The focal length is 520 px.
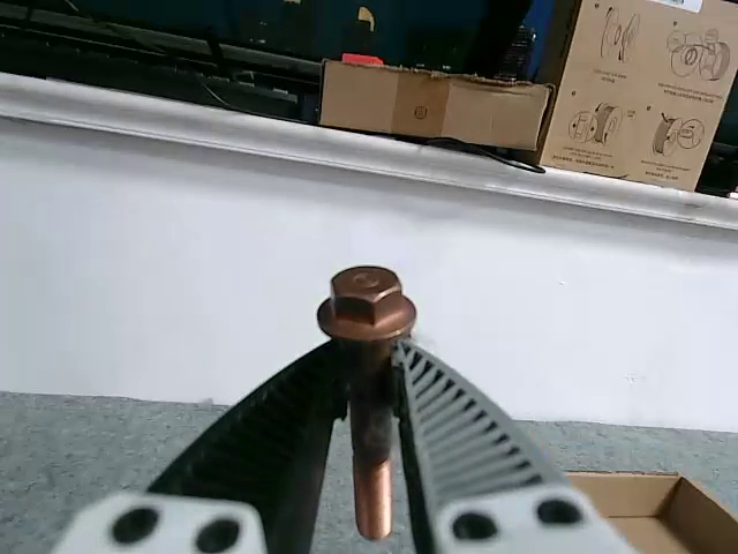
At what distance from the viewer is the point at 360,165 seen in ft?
1.42

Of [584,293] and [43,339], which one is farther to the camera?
[584,293]

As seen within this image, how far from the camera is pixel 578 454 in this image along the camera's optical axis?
1.683 ft

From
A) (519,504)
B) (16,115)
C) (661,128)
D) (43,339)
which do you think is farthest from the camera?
(661,128)

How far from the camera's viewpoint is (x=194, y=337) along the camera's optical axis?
0.48m

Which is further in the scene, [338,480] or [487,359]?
[487,359]

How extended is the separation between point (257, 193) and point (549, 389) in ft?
1.21

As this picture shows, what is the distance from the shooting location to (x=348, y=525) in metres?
0.36

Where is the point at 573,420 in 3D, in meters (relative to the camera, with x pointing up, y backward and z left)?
(-0.160, -0.579, -0.228)

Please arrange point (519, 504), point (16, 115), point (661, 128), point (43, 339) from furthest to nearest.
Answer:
1. point (661, 128)
2. point (43, 339)
3. point (16, 115)
4. point (519, 504)

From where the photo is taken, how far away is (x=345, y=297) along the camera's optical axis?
0.340ft

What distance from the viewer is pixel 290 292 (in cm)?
48.3

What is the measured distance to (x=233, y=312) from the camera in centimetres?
47.8

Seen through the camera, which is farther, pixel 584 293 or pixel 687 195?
pixel 584 293

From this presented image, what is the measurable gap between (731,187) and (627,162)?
0.12 meters

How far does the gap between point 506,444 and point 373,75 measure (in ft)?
1.23

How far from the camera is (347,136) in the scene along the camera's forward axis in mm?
414

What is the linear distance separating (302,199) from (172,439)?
0.23 meters

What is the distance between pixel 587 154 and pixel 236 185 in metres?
0.34

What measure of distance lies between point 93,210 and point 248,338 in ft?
0.56

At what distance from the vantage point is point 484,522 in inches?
2.83

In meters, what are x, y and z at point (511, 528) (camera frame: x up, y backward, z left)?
(-0.033, -0.069, -0.019)

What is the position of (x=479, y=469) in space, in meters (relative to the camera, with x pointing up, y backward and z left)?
(-0.030, -0.082, -0.017)
